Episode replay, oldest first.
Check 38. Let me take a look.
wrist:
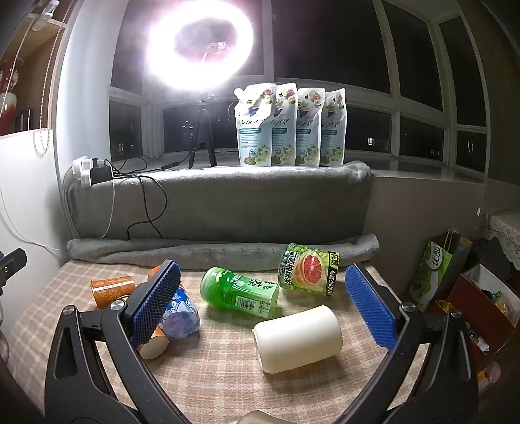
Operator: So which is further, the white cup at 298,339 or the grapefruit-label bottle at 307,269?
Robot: The grapefruit-label bottle.
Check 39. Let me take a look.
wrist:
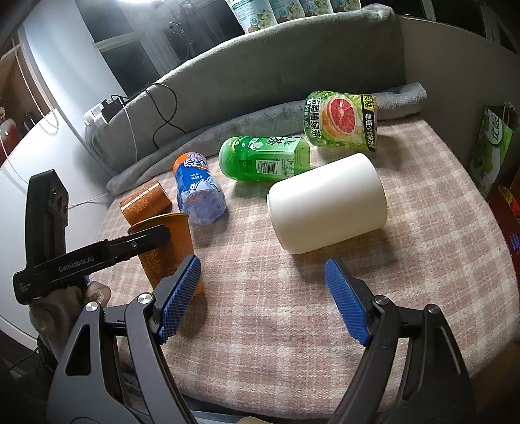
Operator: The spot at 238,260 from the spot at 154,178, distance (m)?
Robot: Around 0.359 m.
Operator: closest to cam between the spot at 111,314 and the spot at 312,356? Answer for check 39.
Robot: The spot at 111,314.
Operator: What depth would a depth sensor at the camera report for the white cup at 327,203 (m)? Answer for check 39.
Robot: Around 0.148 m.
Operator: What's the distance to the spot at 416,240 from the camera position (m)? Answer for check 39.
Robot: Around 0.151 m.
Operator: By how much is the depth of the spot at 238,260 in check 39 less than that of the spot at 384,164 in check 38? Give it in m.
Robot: 0.936 m.
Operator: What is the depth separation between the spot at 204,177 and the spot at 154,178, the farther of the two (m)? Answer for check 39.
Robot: Around 0.199 m.
